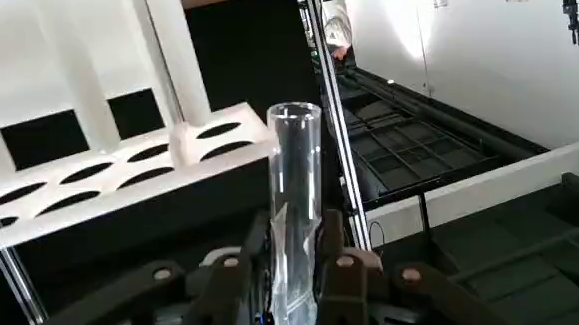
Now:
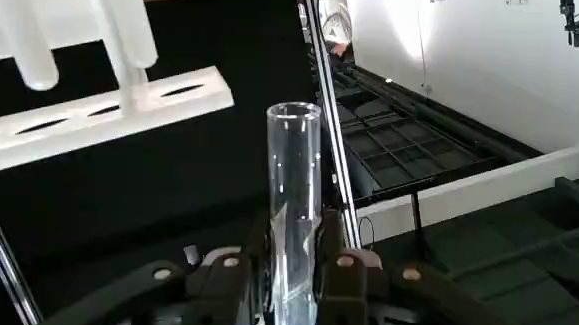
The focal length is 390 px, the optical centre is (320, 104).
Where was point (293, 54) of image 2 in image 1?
[296, 58]
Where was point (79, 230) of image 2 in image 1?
[91, 245]
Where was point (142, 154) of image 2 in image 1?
hidden
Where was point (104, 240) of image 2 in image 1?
[116, 254]
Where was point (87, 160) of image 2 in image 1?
hidden
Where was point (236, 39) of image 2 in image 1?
[241, 49]
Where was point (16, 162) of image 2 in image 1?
[80, 216]
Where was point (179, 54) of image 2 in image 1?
hidden
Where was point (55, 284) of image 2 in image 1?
[69, 299]
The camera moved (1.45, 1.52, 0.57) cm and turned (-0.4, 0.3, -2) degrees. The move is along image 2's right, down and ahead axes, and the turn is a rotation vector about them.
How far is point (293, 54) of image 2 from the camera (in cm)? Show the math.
Match in image 1: (296, 58)
Lens distortion: small
Corrected for the turn = (296, 58) rotated by (0.4, -0.3, 2) degrees = (296, 54)
Parallax in x = 296 - 293 = 3 px, too small to triangulate
Estimated depth: about 132.6 cm
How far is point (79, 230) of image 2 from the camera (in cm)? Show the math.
Match in image 1: (91, 245)
Lens distortion: small
Corrected for the turn = (91, 245) rotated by (0.4, -0.3, 2) degrees = (84, 234)
Parallax in x = 84 - 79 = 5 px, too small to triangulate
Estimated depth: about 129.1 cm
